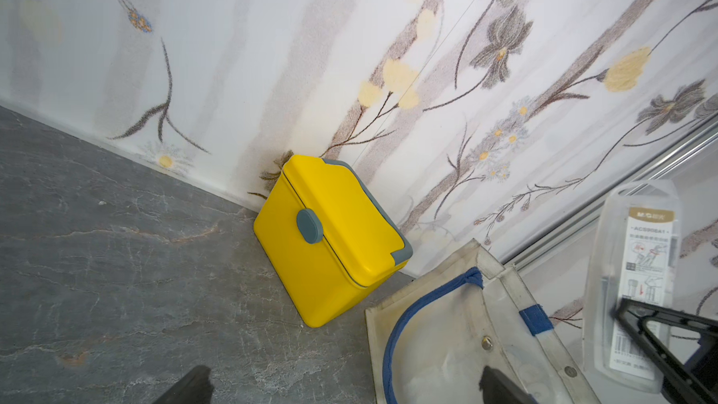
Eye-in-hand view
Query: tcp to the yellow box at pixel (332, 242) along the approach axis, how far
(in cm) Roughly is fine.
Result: About 24 centimeters
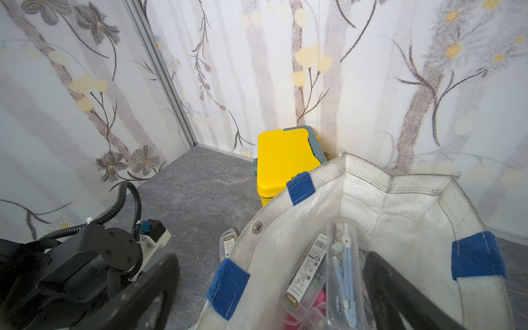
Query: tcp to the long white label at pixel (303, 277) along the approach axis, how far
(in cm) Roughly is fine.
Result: About 12 centimeters
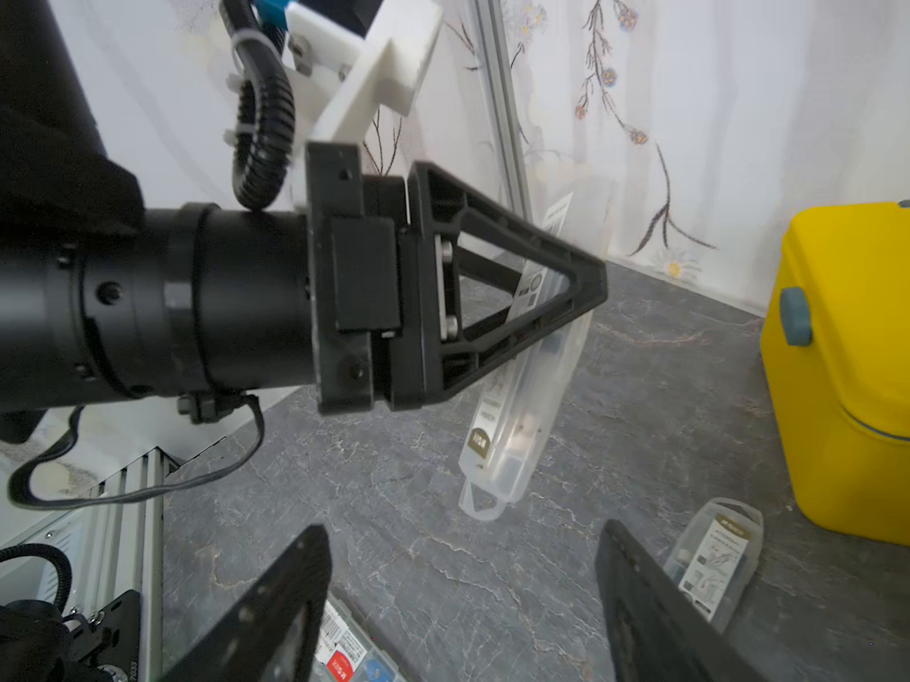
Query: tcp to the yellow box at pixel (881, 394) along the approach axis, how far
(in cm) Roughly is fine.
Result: About 12 centimeters
